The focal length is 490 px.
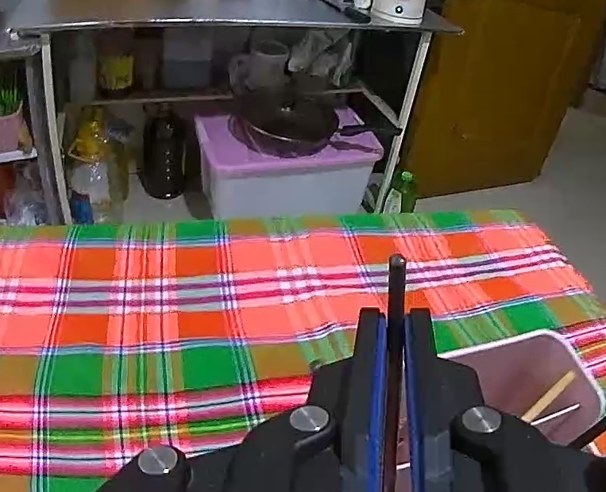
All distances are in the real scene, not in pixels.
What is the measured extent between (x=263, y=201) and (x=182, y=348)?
102.8cm

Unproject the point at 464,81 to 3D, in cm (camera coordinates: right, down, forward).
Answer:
(53.3, -55.4, 151.2)

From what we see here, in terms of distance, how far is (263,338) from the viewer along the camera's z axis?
41.1 cm

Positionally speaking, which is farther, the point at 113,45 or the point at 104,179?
the point at 104,179

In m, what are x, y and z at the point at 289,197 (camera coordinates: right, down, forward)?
(-0.040, -0.140, 1.413)

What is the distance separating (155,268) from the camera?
46.6 centimetres

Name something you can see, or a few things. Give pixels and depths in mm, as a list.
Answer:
- plaid table [86,355]: 367 mm
- white bin [562,351]: 259 mm

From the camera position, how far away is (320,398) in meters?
0.093

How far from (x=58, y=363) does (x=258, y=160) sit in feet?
3.378

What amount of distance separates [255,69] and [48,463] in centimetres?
135.2

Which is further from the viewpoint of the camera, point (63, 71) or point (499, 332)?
point (63, 71)

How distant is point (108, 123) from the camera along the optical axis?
4.703 ft

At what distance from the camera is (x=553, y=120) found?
1.852m

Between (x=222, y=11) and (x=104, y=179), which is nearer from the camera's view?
(x=222, y=11)

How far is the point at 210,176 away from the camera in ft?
4.410

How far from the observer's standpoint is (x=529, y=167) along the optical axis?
201.9cm

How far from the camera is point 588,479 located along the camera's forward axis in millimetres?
61
